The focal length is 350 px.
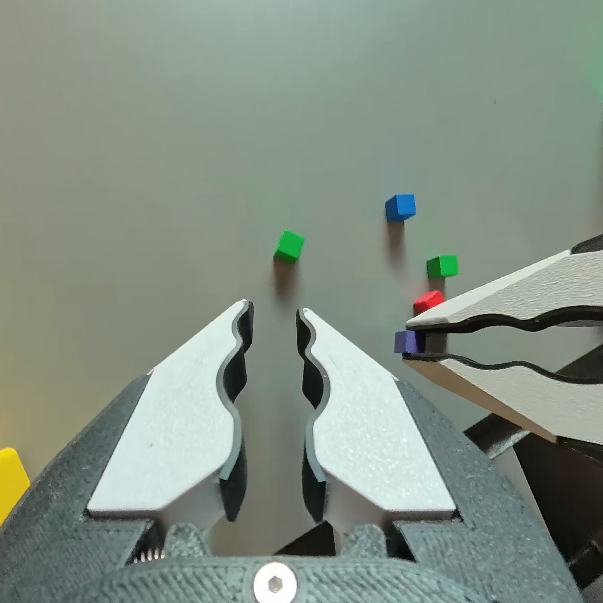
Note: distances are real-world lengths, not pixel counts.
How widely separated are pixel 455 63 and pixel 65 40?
0.190 meters

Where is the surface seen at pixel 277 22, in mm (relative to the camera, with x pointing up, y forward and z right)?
(129, 186, -13)

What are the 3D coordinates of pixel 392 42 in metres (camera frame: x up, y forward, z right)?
(0.129, 0.203, 0.045)

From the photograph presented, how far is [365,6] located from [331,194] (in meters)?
0.097

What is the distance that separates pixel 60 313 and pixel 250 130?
118mm

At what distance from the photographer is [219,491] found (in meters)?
0.064

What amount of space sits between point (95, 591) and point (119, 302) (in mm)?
124

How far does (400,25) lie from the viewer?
0.205 m

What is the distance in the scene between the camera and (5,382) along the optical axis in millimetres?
132

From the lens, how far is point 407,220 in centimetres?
19.5

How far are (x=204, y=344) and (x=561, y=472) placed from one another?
225 mm

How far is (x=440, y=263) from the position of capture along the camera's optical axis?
0.185m

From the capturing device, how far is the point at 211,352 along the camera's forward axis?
0.101 m

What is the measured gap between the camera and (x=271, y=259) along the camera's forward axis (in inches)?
6.74

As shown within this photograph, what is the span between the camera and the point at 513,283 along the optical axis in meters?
0.136

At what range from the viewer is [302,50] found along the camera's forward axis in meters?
0.188

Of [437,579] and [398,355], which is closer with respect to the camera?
[437,579]

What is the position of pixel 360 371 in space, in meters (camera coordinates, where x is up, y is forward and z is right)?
(-0.020, 0.098, 0.016)

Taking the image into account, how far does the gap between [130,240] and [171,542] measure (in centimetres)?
13.2
